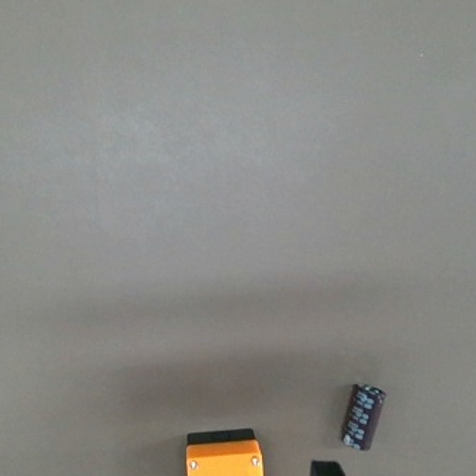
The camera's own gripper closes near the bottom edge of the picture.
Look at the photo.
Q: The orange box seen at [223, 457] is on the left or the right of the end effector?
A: right
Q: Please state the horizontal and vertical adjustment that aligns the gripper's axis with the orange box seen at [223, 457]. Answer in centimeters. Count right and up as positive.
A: 4.9, -16.2
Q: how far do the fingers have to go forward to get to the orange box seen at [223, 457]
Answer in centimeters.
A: 35.7
